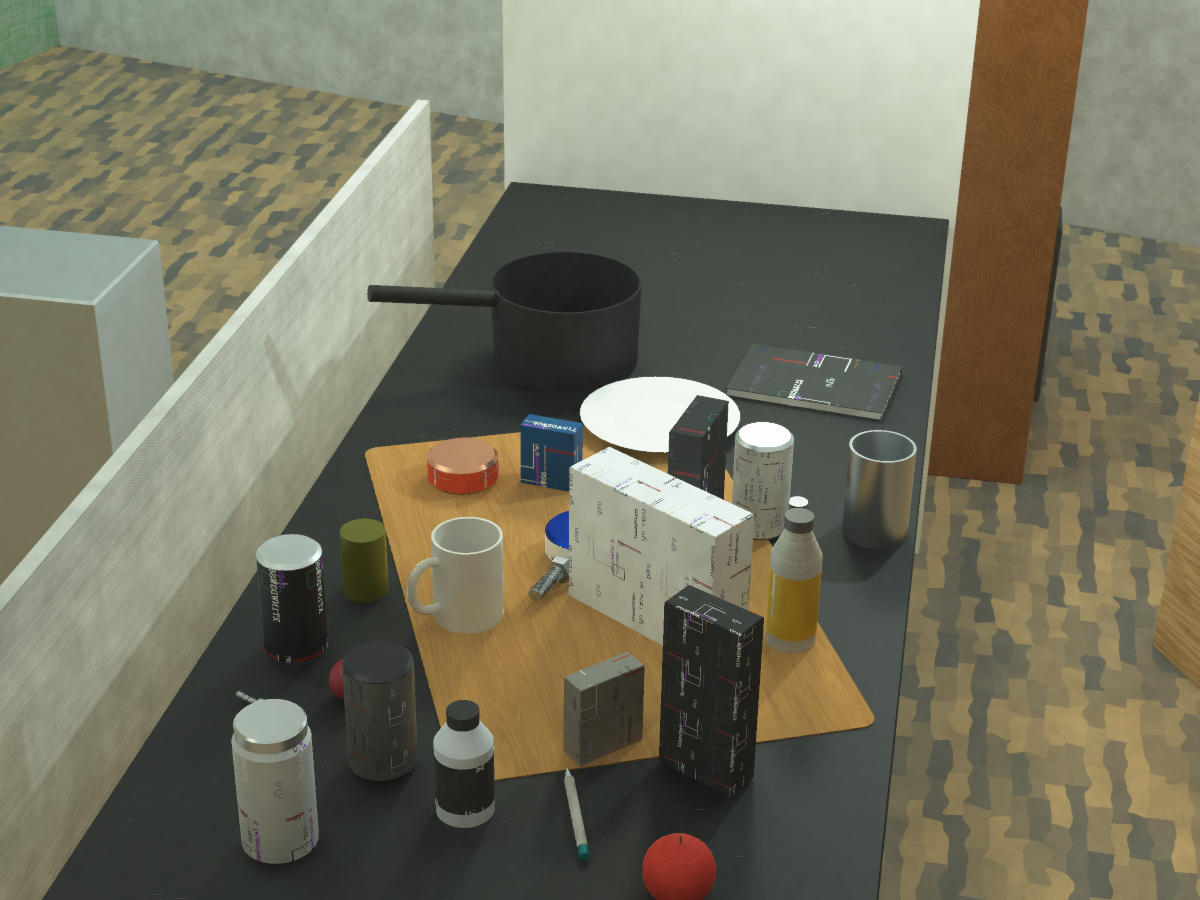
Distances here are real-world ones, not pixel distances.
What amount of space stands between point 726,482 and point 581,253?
0.47m

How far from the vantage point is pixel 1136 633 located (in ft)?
10.36

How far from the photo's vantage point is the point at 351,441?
2.40 metres

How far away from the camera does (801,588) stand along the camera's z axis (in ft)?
6.48

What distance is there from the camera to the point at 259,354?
2.49 m

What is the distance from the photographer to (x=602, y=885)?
5.586 feet

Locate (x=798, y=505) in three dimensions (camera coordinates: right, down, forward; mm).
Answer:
(234, 65, 2275)

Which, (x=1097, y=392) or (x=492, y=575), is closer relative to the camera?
(x=492, y=575)

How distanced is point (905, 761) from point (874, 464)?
33.55 inches

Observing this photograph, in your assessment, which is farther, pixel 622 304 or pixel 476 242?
pixel 476 242

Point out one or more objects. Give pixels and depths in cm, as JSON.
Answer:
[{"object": "book", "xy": [815, 381], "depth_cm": 253.5}, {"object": "can", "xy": [462, 466], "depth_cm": 227.6}]

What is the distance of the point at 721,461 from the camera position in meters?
2.12

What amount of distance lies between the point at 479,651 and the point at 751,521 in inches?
12.47

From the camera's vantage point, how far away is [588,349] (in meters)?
2.50

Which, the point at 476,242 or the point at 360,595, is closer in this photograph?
the point at 360,595

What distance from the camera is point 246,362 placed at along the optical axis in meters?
2.44

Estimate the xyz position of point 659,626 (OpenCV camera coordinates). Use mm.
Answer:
(62, 184, 2013)

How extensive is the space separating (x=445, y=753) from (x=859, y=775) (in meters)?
0.40
